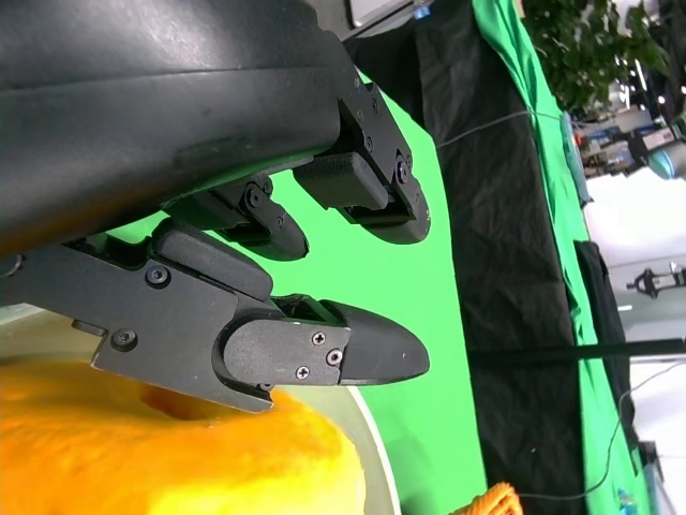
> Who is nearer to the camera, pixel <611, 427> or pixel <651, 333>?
pixel <611, 427>
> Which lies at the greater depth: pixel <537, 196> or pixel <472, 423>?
pixel <537, 196>
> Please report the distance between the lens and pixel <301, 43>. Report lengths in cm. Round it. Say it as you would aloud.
eight centimetres
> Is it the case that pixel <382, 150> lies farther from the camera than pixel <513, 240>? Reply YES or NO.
NO
